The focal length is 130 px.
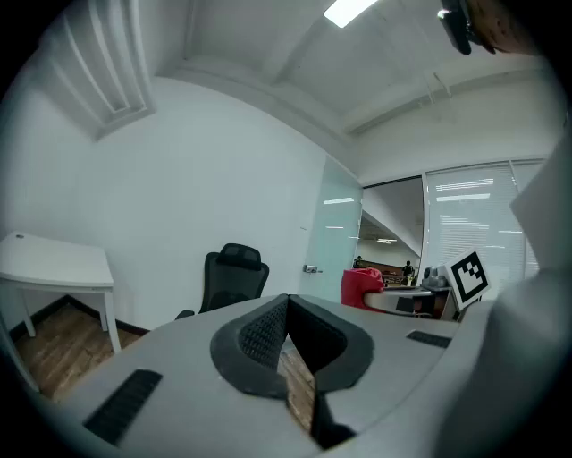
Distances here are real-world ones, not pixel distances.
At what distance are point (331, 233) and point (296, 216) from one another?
1.685ft

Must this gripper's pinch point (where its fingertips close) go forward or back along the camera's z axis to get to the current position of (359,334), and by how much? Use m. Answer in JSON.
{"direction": "back", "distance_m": 0.061}

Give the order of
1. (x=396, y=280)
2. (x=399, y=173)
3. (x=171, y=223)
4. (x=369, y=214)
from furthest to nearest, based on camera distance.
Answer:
1. (x=396, y=280)
2. (x=369, y=214)
3. (x=399, y=173)
4. (x=171, y=223)

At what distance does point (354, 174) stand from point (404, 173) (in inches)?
29.85

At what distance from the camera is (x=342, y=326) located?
0.057 meters

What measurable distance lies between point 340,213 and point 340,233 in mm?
259

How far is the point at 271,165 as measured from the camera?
127.9cm

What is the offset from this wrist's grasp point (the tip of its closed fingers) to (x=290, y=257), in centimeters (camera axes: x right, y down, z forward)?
(3.3, 24.2, 127.8)

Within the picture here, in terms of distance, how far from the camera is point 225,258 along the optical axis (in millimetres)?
968

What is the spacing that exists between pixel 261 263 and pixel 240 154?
101.9 centimetres

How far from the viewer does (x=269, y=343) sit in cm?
7.0

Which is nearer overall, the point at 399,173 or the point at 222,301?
the point at 222,301

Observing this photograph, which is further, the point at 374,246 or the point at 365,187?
the point at 374,246

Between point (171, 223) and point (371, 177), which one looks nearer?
point (171, 223)

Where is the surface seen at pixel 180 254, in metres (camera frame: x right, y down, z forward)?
(-0.851, 0.204, 0.901)

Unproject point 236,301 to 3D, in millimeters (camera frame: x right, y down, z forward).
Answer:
(-394, 569, 940)

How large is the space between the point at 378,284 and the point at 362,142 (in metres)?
2.789

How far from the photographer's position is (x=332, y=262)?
1.593m

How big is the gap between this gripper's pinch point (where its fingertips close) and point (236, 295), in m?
1.049

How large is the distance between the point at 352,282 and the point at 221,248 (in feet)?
3.601

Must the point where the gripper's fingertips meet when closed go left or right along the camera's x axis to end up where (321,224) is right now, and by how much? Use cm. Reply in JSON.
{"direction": "right", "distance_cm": 39.4}

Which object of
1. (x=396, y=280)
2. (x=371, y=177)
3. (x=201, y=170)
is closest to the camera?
(x=201, y=170)

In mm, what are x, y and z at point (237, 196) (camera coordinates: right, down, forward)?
(-438, -288, 1132)

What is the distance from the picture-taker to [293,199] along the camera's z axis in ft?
4.609

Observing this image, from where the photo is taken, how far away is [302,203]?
1459 mm

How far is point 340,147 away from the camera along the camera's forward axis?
6.044 feet

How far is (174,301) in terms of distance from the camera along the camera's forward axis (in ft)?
2.779
